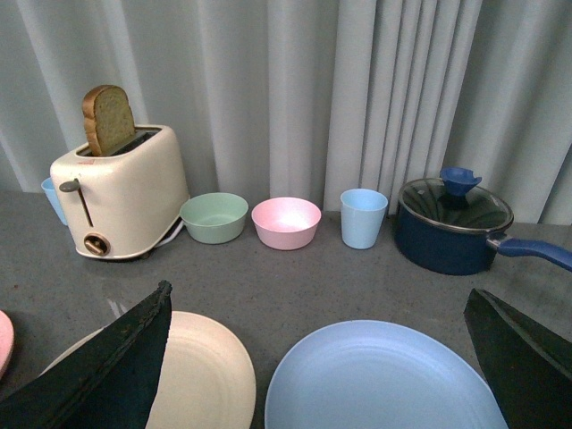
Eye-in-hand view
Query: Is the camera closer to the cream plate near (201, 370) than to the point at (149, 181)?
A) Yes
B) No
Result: A
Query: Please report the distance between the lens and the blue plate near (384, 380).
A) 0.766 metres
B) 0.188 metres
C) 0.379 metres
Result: C
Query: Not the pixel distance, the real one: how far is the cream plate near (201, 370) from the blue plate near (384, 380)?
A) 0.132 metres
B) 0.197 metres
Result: B
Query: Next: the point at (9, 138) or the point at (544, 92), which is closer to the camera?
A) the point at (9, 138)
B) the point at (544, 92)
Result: B
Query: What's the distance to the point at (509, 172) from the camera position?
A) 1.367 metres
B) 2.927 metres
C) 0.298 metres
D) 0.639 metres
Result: D
